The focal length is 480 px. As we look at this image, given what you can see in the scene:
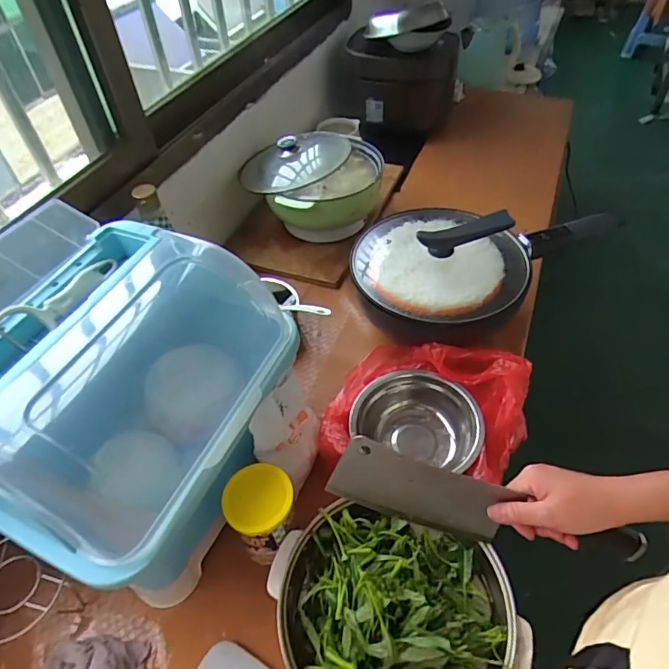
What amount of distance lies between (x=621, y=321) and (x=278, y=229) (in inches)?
55.43

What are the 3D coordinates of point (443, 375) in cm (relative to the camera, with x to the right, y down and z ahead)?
(15.5, 5.8, 68.8)

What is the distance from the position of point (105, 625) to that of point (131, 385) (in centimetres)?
29.3

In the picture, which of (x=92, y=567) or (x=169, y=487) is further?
(x=169, y=487)

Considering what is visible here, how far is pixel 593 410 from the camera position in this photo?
5.789ft

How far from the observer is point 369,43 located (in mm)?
1057

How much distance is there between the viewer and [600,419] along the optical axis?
1744 mm

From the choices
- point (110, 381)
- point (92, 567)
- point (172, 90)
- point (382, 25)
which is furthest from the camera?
point (382, 25)

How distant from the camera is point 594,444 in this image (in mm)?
1710

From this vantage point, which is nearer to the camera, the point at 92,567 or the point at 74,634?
the point at 92,567

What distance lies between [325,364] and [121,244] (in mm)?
360

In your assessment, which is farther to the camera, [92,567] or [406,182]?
[406,182]

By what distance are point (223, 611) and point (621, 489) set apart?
1.461 ft

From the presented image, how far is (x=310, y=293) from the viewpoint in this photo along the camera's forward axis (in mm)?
919

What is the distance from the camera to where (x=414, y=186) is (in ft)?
3.853

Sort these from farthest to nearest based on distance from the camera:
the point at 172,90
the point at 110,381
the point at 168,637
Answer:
the point at 172,90, the point at 110,381, the point at 168,637

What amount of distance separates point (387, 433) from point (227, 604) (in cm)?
29.9

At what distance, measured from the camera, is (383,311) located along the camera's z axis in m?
0.712

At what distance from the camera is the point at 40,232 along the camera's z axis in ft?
1.856

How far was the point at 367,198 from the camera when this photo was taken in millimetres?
897

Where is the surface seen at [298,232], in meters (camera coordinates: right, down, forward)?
(-0.072, -0.203, 0.962)

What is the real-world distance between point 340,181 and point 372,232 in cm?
17.2

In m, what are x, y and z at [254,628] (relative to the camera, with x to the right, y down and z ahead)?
(-0.090, 0.332, 0.549)
